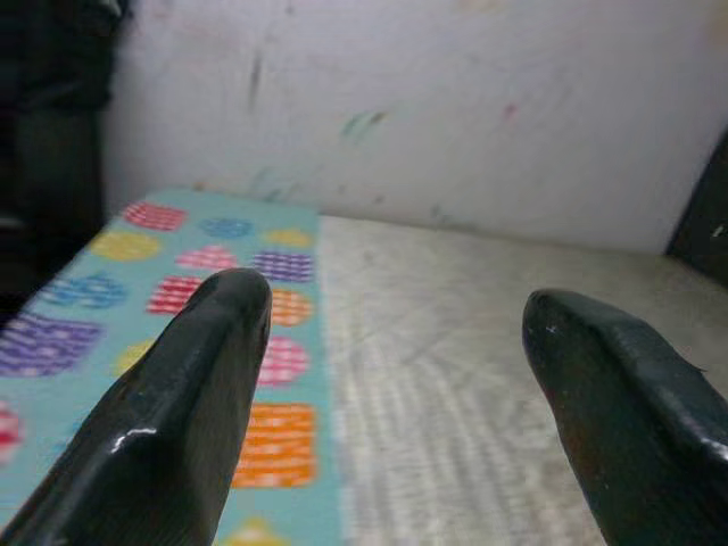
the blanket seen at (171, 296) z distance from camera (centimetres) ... 79
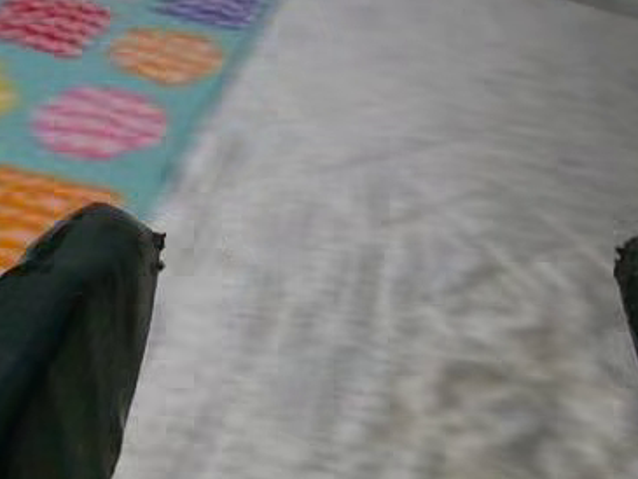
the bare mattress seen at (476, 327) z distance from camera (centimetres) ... 57
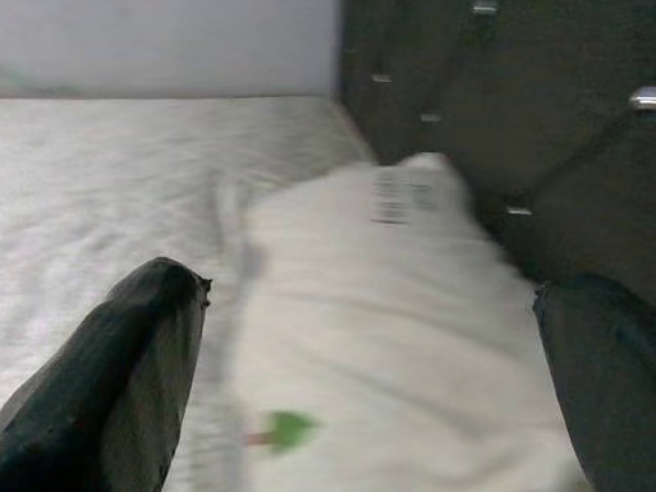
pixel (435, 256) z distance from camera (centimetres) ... 47
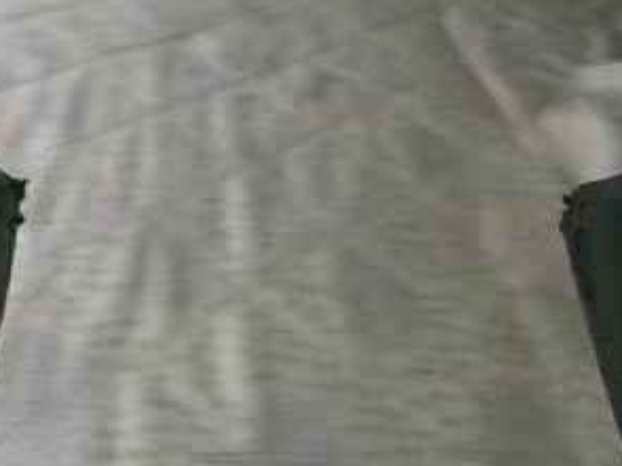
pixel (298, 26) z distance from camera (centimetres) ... 84
